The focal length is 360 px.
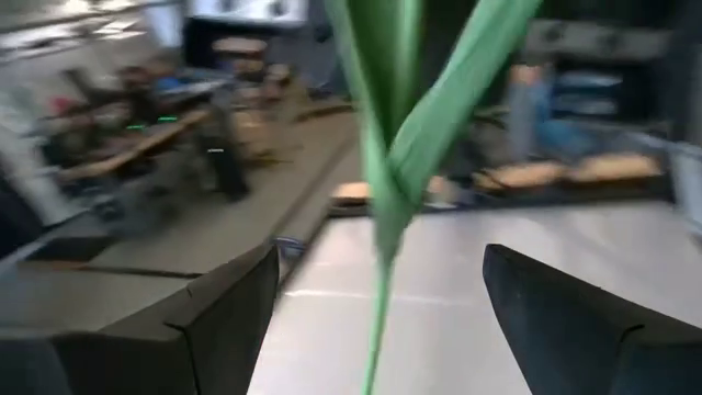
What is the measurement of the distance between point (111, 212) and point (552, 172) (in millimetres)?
4011

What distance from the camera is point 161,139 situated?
3.525m

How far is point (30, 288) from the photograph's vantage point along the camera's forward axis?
3259 mm

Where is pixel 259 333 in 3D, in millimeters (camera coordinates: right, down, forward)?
(-24, 34, 91)

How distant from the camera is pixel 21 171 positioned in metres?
3.715

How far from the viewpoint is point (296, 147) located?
14.192 ft

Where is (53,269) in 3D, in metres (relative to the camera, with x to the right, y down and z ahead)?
(-2.967, 0.681, 3.475)

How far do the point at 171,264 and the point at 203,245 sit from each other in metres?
0.282

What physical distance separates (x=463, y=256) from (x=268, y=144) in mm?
4241

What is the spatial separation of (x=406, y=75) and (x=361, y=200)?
866 millimetres

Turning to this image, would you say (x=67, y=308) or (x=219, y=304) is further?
(x=67, y=308)

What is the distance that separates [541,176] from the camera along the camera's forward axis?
0.795 meters

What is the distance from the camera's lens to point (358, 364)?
55.5cm

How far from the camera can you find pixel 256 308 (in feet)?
0.285

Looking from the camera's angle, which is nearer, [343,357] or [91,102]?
[343,357]

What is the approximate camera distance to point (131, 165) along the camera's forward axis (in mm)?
3408

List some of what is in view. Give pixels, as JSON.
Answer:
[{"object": "green stem", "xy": [383, 209]}]

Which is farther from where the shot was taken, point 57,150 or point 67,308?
point 57,150
